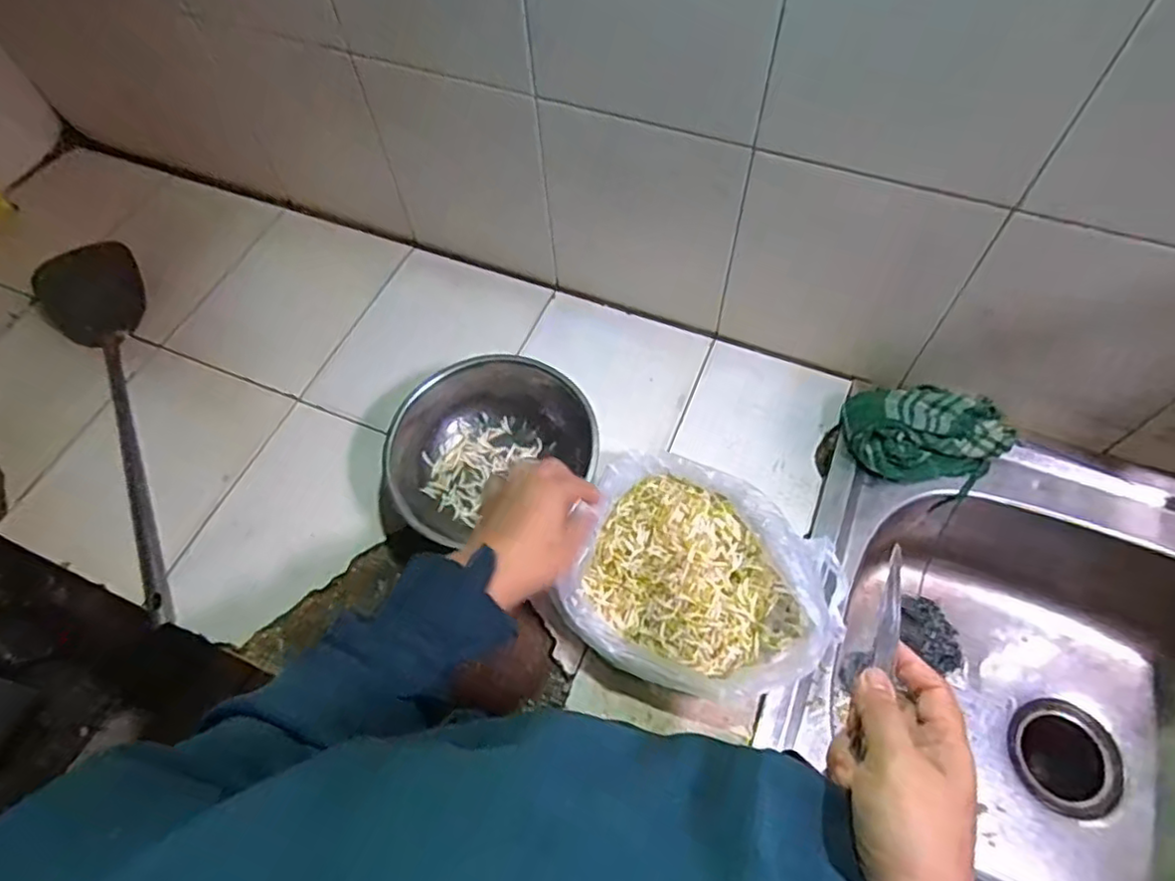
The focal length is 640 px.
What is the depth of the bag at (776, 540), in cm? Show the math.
Edges: (589, 536), (839, 642)
Real size ≈ 23.7 cm
Size in pixels = √((839 − 589)² + (642 − 536)²) = 272 px
Distance from the camera = focal length × real size / size in pixels = 640 × 23.7 / 272 = 55.8 cm
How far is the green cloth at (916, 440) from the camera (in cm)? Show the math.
Edges: (840, 412), (1012, 447)
Real size ≈ 17.3 cm
Size in pixels = √((1012 − 840)² + (447 − 412)²) = 176 px
Distance from the camera = focal length × real size / size in pixels = 640 × 17.3 / 176 = 62.9 cm
